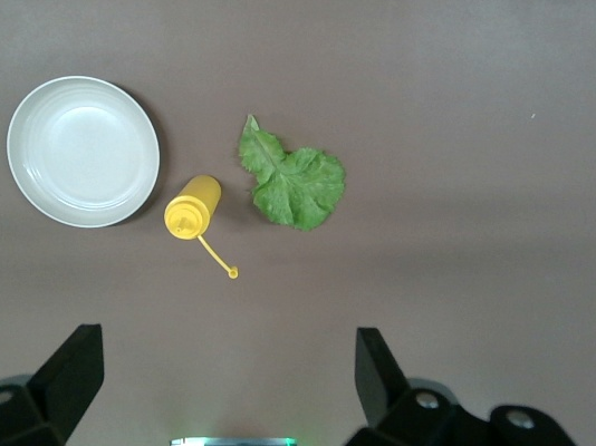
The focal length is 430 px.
How far in the gripper's pointing direction does the ruffled green lettuce leaf at (294, 182) lie beyond the fingertips in centimetres? A rough figure will do. Format: JSON
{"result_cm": 41}
How much should the claw move across and up or down to aim at the ruffled green lettuce leaf at (294, 182) in centimetres? A rough figure will do. Format: JSON Use signs: + is left and up.
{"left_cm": -6, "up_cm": 1}
How far sideways must you move the gripper to be aligned with the yellow squeeze bottle at (191, 210) in centimetres? A rough figure will do. Format: JSON Positive means left.
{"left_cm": 6}
